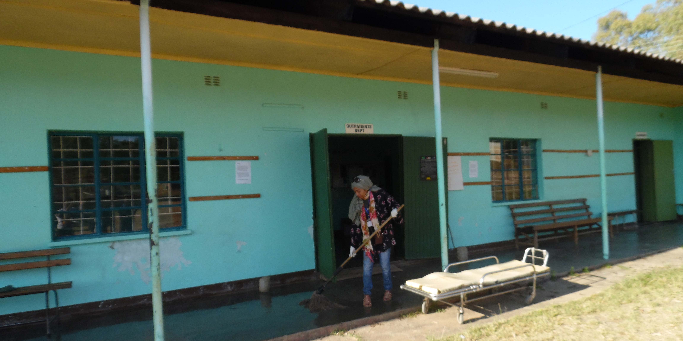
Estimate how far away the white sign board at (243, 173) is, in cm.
584.8
